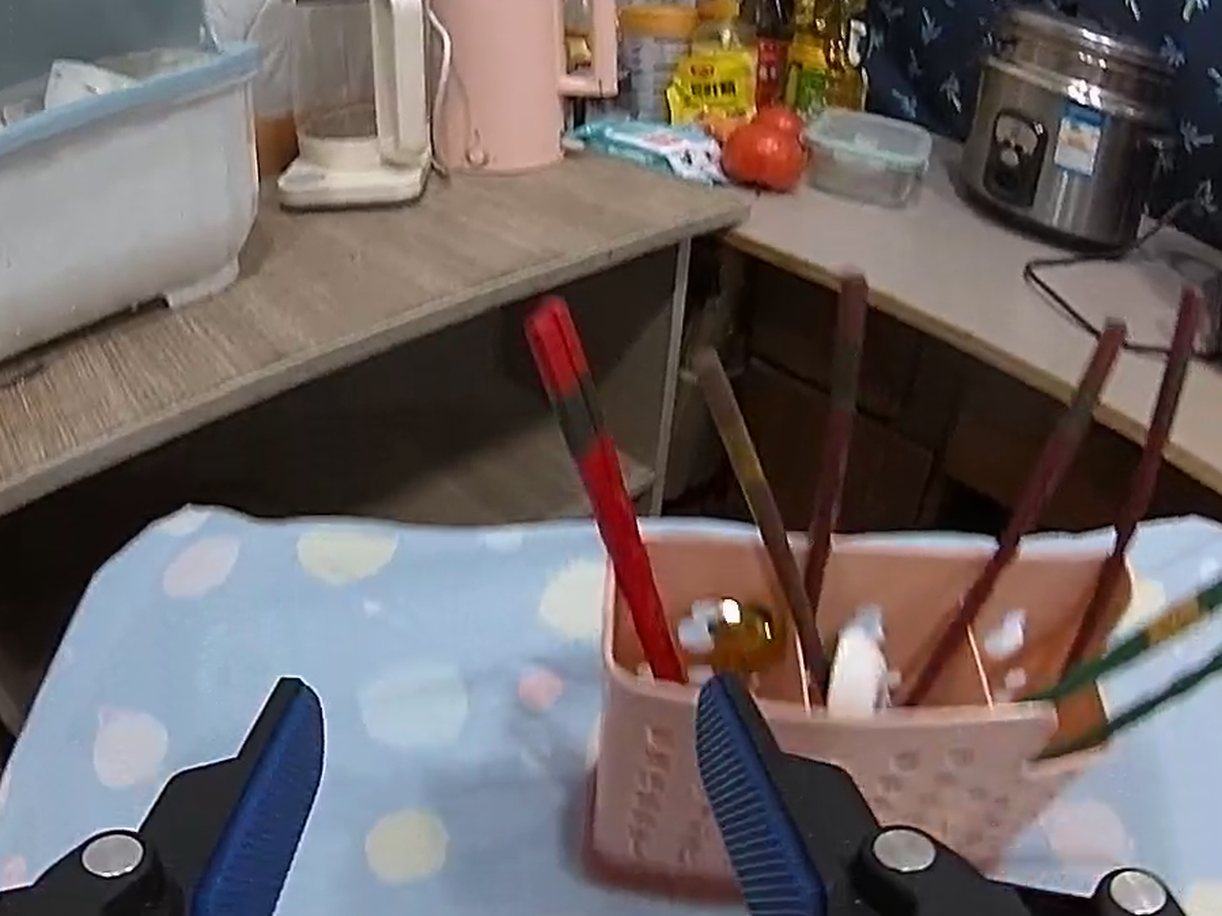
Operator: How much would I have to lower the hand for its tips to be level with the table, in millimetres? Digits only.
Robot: 215
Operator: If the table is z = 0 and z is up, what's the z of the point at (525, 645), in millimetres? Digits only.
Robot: 0
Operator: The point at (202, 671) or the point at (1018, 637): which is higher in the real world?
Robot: point at (1018, 637)
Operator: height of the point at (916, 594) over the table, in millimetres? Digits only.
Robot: 117
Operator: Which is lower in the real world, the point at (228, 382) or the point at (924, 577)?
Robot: point at (228, 382)
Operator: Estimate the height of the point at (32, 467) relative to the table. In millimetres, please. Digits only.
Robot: 42
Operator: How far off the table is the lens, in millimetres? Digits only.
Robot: 328
